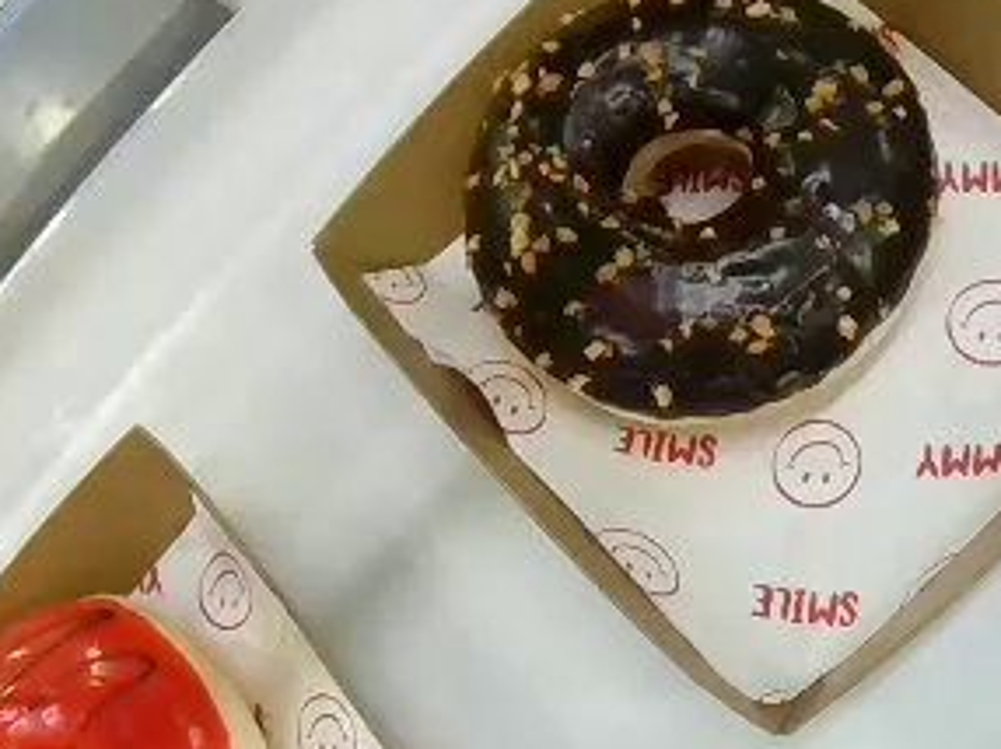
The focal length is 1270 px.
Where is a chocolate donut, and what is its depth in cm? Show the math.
Location: (659, 316)
Endpoints: (467, 194), (932, 194)
Apparent span = 932 − 467 = 465 px
Real span ≈ 9.0 cm
Depth = focal length × real span / apparent span = 1270 × 9.0 / 465 = 24.6 cm
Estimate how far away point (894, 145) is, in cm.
22.7
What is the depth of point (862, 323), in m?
0.225
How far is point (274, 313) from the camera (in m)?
0.283
